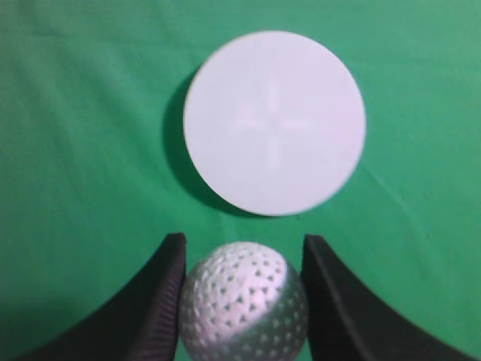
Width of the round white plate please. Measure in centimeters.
roughly 12.1cm
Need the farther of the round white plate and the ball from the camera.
the round white plate
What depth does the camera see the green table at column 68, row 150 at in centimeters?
roughly 28.5cm
